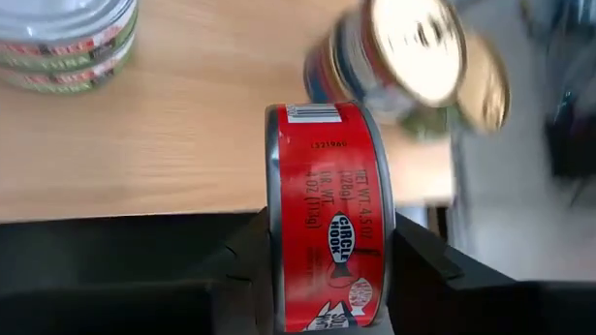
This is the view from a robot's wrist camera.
Q1. the depth at the red side wall near (334, 184)?
A) 34.8 cm
B) 8.2 cm
C) 16.9 cm
A1. B) 8.2 cm

Q2. Please tell me the depth of the red-labelled can near (330, 219) as seen from the camera.
A) 8.0 cm
B) 32.2 cm
C) 16.0 cm
A2. A) 8.0 cm

Q3. Pixel (17, 106) is how far from the camera?
A) 35.8 cm
B) 7.6 cm
C) 16.5 cm
D) 78.0 cm
A3. C) 16.5 cm

Q4. Which one is farther, camera-wise: pixel (463, 106) or pixel (36, 134)?
A) pixel (463, 106)
B) pixel (36, 134)
A4. A) pixel (463, 106)

Q5. Estimate the camera's range to pixel (55, 268).
A) 18.6 cm
B) 37.9 cm
A5. A) 18.6 cm

Q6. From the camera's point of view, is pixel (314, 101) or pixel (411, 248) farther away?
A) pixel (411, 248)
B) pixel (314, 101)
A6. B) pixel (314, 101)

Q7. I'd like to know the distance between the red-labelled can near (330, 219) and the red side wall near (334, 184). (Unit: cm)
A7. 0.9 cm

Q8. From this vantage point, how far off is pixel (454, 104)?
A) 23.2 cm
B) 80.5 cm
C) 149.9 cm
D) 43.2 cm
A8. A) 23.2 cm

